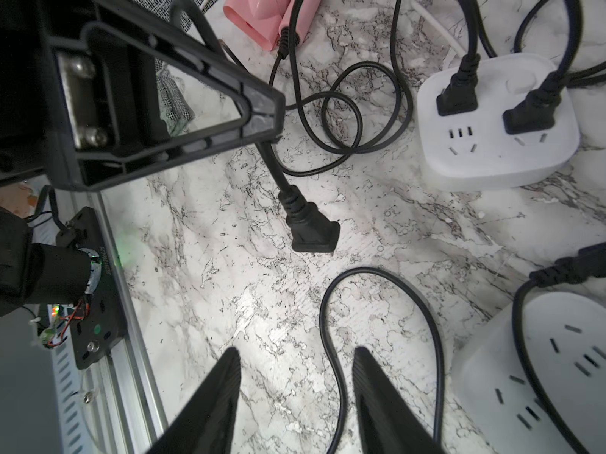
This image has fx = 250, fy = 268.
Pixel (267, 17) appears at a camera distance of 12.3 in.
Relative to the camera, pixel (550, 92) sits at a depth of 6.3 in.
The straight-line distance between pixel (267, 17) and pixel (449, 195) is 11.5 in.
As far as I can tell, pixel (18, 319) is 14.2 in from the camera.
